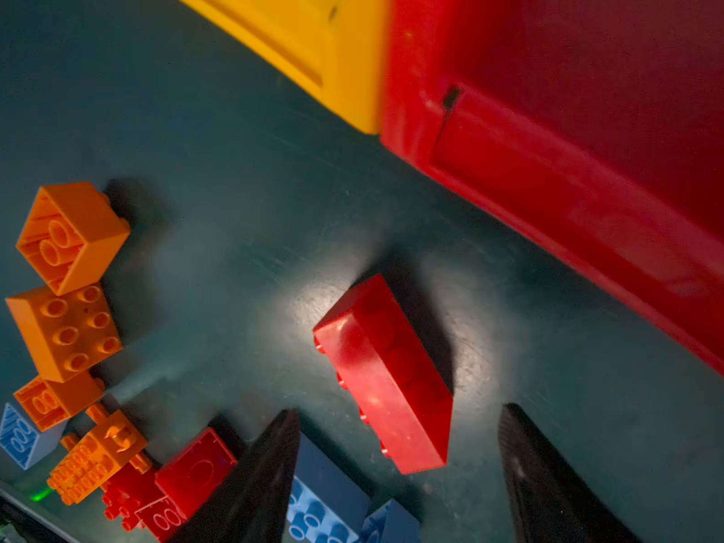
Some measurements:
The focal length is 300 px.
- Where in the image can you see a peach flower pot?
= Not in frame
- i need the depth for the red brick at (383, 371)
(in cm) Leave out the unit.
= 10.6
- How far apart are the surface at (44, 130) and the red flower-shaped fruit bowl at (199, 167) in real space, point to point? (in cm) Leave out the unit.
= Not in view
